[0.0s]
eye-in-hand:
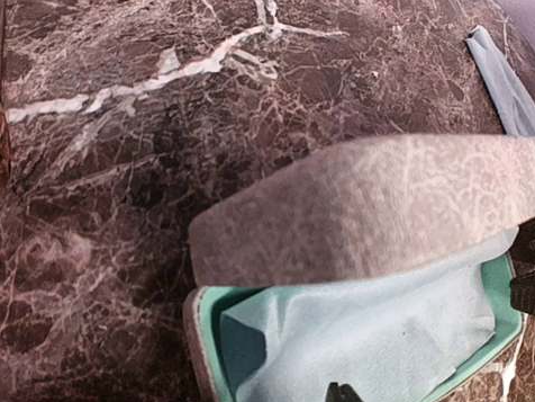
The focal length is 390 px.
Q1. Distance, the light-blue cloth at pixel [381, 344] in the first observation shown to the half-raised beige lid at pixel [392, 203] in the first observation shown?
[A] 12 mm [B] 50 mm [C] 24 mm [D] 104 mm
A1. D

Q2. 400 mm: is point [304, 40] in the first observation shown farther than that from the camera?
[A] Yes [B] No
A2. B

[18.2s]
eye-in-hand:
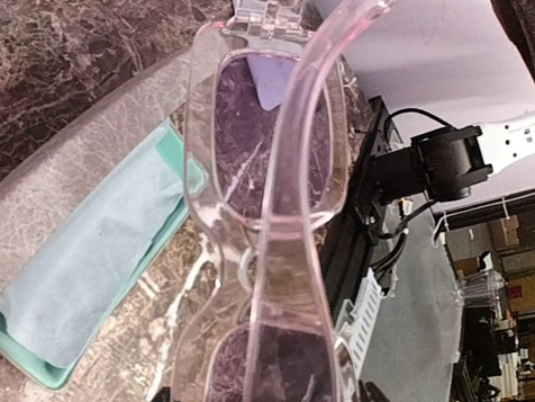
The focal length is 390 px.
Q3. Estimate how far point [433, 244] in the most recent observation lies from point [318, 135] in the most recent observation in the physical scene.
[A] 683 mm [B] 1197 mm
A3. A

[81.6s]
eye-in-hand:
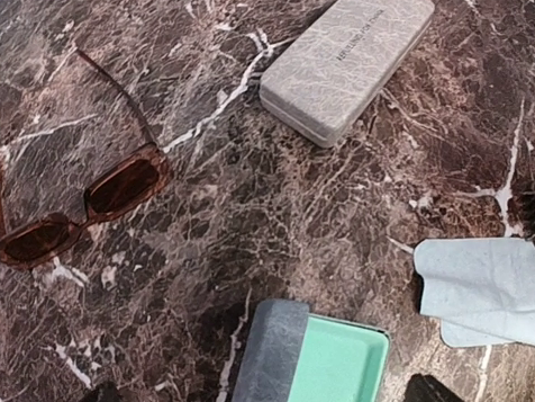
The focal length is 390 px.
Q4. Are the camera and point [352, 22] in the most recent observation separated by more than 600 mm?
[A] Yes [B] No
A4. B

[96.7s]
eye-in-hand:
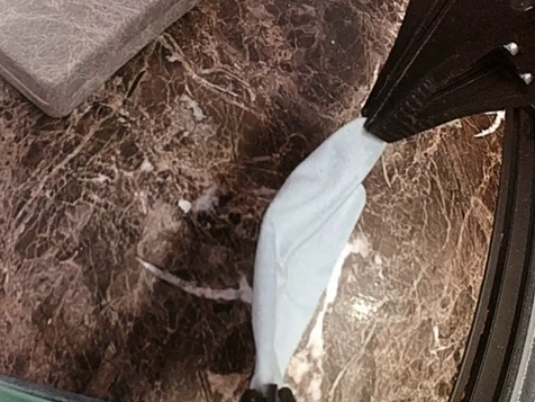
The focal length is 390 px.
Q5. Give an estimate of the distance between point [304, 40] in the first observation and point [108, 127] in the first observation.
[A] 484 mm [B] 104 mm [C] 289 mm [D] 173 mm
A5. B

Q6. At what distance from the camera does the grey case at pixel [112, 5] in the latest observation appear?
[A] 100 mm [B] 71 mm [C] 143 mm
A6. C

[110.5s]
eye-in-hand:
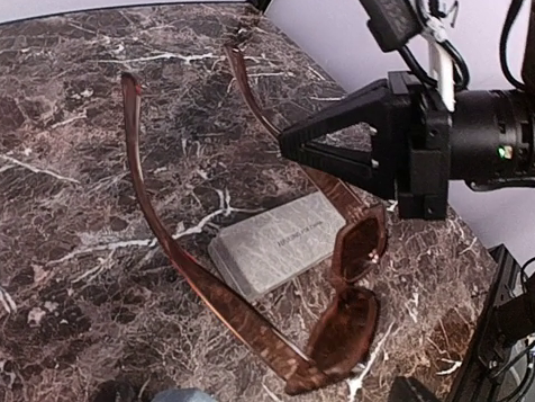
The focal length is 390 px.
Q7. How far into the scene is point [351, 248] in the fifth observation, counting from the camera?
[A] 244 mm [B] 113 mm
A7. A

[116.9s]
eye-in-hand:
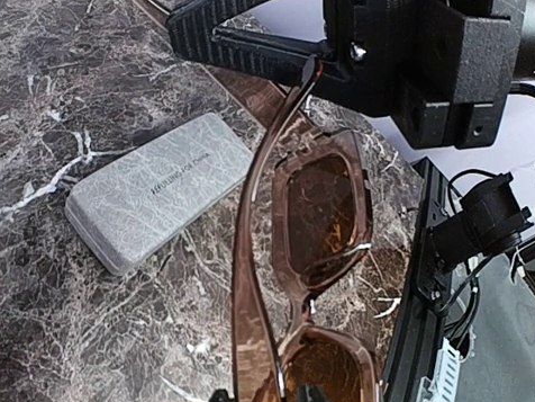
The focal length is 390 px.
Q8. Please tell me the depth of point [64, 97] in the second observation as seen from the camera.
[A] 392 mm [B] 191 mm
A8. B

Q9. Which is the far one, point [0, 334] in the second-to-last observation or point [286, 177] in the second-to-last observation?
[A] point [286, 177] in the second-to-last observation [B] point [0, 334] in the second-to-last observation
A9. A

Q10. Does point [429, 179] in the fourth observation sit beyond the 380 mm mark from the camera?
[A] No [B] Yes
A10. A

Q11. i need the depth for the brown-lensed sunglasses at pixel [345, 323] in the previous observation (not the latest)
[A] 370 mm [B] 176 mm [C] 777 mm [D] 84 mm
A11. B

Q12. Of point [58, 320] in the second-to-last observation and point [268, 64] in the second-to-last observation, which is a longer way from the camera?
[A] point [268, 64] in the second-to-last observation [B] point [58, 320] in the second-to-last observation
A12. A

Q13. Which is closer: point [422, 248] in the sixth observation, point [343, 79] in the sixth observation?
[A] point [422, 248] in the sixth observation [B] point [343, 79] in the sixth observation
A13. B

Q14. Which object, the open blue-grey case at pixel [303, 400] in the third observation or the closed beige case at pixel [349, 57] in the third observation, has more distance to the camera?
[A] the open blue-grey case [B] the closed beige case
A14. B

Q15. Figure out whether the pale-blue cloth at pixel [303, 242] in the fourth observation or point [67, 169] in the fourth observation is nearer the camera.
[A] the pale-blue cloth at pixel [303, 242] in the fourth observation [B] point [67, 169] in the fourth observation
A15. A

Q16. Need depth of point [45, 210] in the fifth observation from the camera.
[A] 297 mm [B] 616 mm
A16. A

